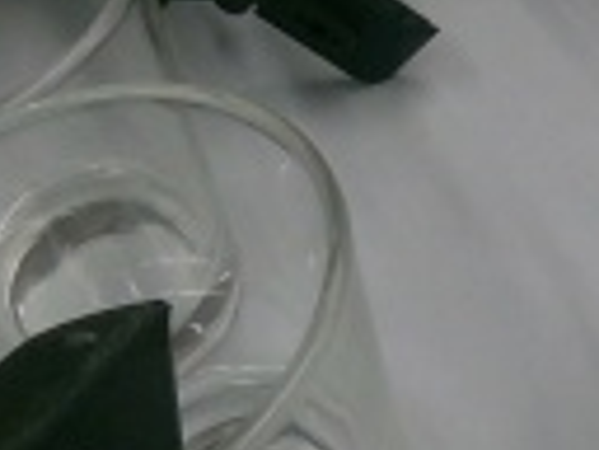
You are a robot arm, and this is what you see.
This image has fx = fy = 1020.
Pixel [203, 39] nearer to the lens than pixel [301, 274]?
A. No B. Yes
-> A. No
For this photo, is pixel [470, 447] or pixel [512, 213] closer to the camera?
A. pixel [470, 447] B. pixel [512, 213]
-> A. pixel [470, 447]
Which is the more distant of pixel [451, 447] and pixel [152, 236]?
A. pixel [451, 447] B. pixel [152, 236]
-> B. pixel [152, 236]
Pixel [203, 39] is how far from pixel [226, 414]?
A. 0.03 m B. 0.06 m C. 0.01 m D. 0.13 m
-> D. 0.13 m
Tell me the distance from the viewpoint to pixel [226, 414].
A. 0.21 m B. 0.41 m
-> A. 0.21 m
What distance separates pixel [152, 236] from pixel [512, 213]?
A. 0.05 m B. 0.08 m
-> B. 0.08 m
